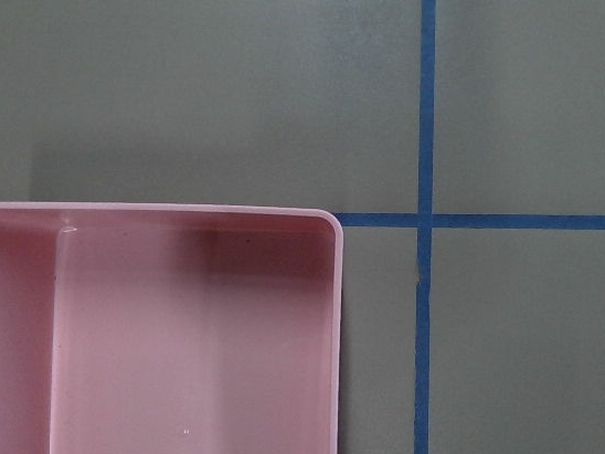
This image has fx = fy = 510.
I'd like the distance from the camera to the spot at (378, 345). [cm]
about 37.9 centimetres
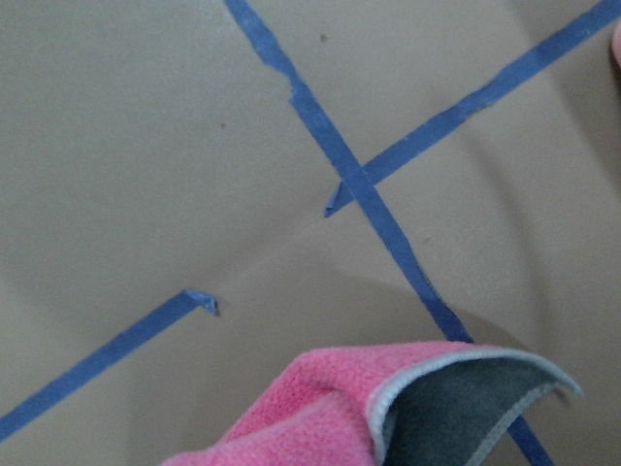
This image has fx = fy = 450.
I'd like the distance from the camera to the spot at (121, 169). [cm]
about 21.2 centimetres
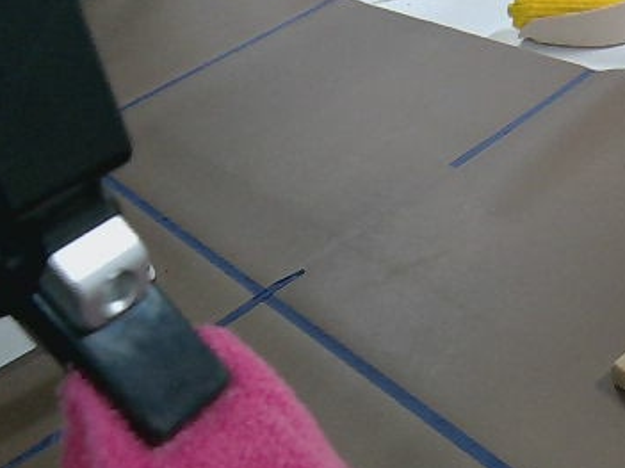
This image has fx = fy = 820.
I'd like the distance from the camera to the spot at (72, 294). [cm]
about 17.6 centimetres
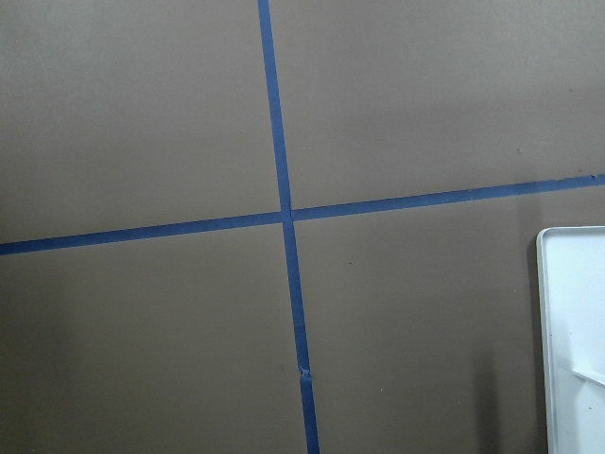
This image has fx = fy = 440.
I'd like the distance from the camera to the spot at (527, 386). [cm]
about 36.8 centimetres
